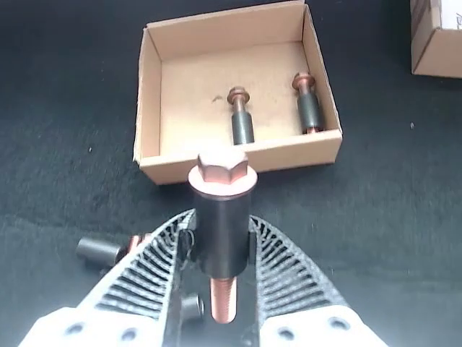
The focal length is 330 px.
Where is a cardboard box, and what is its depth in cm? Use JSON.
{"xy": [195, 57], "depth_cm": 36.4}
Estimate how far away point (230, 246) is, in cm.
11.8
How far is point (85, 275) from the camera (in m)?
0.270
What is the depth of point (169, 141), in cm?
31.8
